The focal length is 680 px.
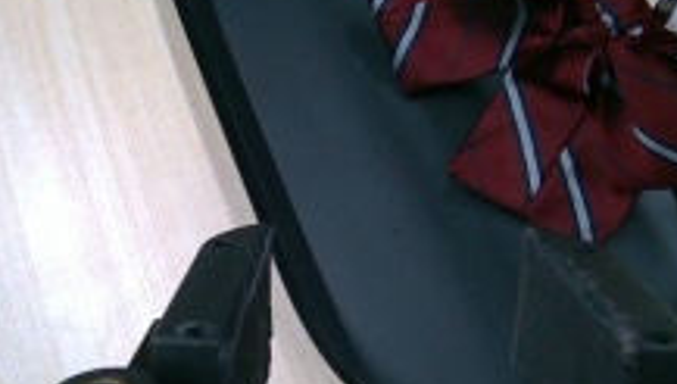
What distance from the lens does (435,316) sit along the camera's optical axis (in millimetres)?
243

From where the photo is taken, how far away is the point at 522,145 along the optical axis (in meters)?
0.244

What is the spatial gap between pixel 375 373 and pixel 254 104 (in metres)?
0.115

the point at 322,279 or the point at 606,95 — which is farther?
the point at 322,279

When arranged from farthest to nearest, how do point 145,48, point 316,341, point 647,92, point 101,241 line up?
point 145,48, point 101,241, point 316,341, point 647,92

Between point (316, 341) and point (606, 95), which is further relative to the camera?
point (316, 341)

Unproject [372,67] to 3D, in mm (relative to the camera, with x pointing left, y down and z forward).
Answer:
(-14, -49, 274)

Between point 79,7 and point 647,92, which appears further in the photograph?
point 79,7

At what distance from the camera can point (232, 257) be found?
0.305 feet

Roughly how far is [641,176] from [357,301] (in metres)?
0.105

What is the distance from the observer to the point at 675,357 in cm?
6.9

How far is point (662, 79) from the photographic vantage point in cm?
19.7

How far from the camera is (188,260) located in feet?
0.852

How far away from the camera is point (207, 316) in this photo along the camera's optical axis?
7.7cm

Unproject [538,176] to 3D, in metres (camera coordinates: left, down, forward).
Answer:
(-0.071, -0.005, 0.242)

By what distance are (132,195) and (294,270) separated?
0.074 m

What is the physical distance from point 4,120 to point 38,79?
2.2 centimetres

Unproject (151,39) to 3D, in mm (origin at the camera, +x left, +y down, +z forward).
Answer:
(80, -65, 291)

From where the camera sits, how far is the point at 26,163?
27.7cm

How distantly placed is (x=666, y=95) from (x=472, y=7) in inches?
3.02

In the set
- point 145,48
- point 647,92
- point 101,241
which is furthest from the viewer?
point 145,48

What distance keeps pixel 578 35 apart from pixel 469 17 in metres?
0.047

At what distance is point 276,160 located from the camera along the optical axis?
0.266 metres
